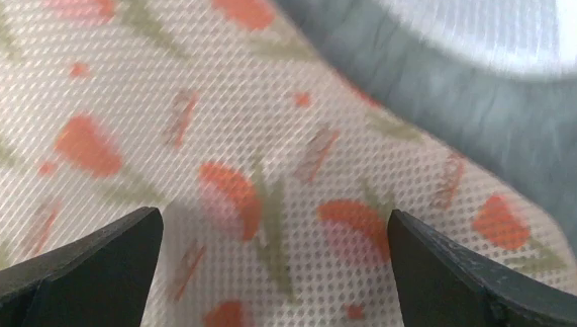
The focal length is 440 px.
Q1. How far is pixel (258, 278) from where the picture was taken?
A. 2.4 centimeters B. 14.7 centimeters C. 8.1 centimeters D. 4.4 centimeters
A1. B

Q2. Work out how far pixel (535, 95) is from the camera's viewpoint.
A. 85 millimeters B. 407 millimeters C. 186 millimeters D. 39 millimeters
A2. C

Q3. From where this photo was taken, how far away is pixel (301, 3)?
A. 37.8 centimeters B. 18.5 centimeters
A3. B

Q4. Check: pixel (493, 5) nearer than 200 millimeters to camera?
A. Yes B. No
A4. A

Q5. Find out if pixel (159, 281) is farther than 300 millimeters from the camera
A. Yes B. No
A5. B

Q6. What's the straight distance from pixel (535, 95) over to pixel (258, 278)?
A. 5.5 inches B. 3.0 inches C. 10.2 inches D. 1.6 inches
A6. A

